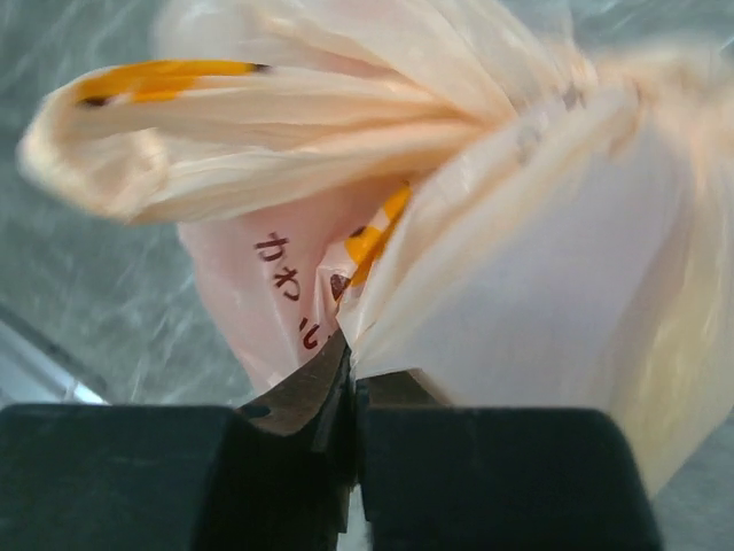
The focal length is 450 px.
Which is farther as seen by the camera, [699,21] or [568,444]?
[699,21]

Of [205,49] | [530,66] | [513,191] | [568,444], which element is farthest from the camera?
[205,49]

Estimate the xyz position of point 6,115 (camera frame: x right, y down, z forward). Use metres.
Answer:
(-0.260, -0.111, 0.314)

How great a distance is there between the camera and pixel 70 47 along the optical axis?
30.5cm

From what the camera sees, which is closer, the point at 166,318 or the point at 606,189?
the point at 606,189

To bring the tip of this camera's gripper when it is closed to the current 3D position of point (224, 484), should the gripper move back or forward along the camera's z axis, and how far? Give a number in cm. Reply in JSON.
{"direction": "back", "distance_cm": 11.6}

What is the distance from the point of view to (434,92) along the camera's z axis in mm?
230

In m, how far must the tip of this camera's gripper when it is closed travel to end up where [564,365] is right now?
0.14

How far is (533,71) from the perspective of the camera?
24.6cm

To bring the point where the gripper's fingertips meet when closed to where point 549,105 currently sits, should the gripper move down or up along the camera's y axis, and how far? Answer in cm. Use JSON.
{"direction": "up", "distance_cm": 10.9}

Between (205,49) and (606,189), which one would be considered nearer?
(606,189)

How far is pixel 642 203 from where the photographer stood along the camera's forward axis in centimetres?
23.6

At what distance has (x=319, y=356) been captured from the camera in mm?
108

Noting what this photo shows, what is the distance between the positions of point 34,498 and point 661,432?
0.28 m

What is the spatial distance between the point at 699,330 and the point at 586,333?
0.196 feet

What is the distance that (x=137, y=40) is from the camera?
0.30m

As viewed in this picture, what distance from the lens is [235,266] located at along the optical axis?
183mm

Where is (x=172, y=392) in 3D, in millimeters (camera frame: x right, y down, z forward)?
(-133, 77, 293)

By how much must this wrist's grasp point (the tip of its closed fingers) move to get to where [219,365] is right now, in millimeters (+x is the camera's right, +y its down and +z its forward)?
(-95, 40, 138)

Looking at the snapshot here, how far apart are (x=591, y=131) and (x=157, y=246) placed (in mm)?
269

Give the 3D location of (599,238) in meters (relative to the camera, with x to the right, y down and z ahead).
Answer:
(0.117, -0.019, 0.235)

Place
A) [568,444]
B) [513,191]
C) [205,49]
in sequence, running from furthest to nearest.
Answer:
1. [205,49]
2. [513,191]
3. [568,444]

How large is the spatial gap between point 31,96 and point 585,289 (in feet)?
1.25

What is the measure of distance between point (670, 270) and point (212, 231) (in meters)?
0.23

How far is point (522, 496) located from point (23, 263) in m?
0.38

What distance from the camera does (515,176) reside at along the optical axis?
0.737 feet

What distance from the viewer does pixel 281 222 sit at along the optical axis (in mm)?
184
